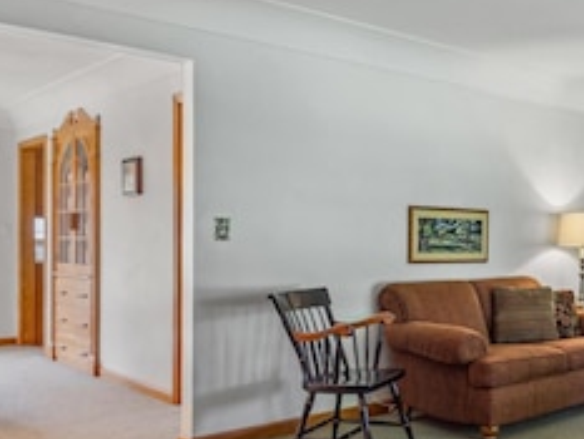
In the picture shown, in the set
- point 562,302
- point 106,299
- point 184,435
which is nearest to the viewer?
point 184,435

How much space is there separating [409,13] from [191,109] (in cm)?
136

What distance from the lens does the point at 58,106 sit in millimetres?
7258

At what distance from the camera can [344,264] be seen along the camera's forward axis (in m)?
4.73

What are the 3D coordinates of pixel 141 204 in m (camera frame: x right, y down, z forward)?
(-1.05, -0.11, 5.79)

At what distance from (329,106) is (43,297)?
430 centimetres

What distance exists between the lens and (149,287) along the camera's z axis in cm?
563

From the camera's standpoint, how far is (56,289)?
725 cm

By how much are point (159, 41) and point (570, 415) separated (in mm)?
3343

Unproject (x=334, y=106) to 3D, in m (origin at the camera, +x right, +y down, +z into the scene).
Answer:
(0.30, -0.71, 4.69)

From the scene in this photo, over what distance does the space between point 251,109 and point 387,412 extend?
209 centimetres

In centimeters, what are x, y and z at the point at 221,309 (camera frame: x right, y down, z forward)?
(-35, 50, 425)

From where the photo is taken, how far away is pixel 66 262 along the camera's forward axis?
709 centimetres

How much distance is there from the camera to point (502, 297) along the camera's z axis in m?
4.90

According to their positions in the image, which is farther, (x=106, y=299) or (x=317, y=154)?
(x=106, y=299)

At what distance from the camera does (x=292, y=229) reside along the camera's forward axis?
452 cm

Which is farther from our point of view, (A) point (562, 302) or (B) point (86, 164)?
(B) point (86, 164)

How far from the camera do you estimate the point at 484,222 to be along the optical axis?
5385 mm

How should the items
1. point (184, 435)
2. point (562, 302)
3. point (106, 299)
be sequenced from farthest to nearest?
point (106, 299) > point (562, 302) > point (184, 435)

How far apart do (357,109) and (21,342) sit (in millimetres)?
4959

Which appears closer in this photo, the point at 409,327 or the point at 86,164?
the point at 409,327

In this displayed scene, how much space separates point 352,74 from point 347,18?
397 millimetres

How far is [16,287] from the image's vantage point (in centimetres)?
820
